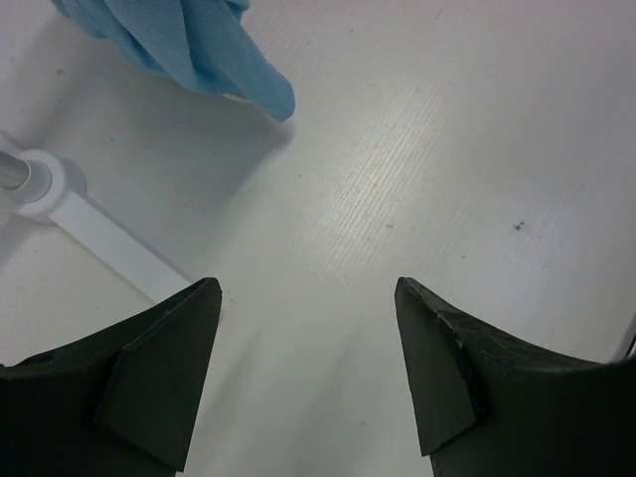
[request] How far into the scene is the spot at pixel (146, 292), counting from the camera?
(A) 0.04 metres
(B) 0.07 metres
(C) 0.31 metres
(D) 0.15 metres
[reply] C
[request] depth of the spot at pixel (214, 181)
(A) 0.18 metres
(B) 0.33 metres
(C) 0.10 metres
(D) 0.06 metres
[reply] B
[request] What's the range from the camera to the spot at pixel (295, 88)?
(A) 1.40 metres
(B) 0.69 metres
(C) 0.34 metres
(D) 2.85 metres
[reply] C
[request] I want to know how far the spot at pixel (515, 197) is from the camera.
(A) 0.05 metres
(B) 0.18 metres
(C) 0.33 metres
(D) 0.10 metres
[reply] C
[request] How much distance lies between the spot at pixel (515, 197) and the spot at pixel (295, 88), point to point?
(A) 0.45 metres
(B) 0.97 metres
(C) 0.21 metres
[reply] C
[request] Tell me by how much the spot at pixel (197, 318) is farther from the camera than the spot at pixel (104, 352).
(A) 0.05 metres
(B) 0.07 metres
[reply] A
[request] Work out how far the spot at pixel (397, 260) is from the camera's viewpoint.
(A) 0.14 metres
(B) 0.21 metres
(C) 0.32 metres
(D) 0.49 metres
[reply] C
